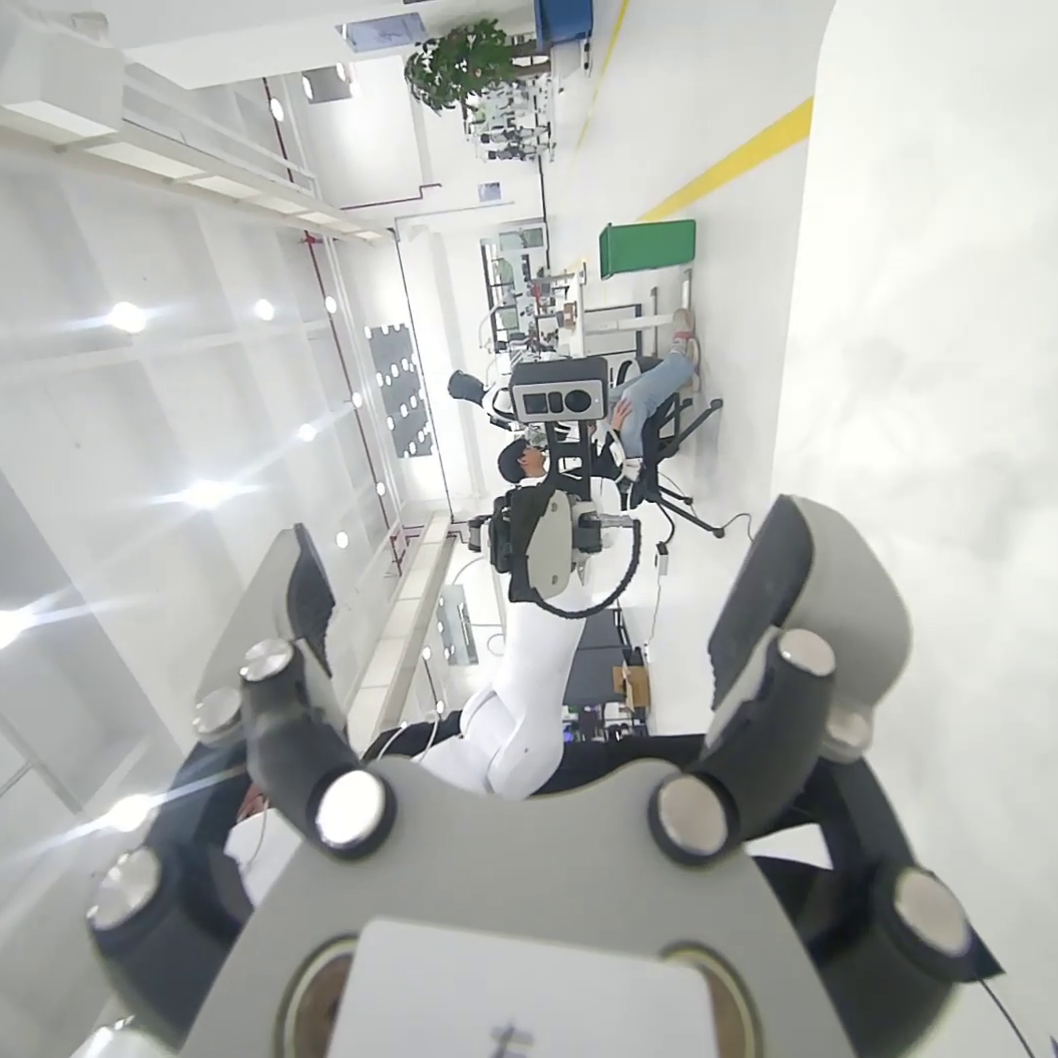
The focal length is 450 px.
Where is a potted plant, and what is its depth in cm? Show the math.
Pixel: (455, 56)
Edge pixels: (409, 87), (514, 44)
Apparent size = √((514 - 409)² + (87 - 44)²) = 113 px
Real size ≈ 104.5 cm
Depth = focal length · real size / apparent size = 450 · 104.5 / 113 = 416.2 cm
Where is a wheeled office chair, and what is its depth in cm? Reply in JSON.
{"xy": [654, 439], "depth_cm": 243.5}
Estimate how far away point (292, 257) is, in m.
6.00
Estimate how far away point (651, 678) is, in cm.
402.7
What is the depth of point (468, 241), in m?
6.24
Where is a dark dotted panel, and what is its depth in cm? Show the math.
Pixel: (397, 389)
Edge pixels: (386, 327), (416, 457)
Apparent size = √((416 - 386)² + (457 - 327)²) = 133 px
Real size ≈ 205.9 cm
Depth = focal length · real size / apparent size = 450 · 205.9 / 133 = 696.7 cm
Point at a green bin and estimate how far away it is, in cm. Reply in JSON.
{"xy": [648, 249], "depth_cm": 232.5}
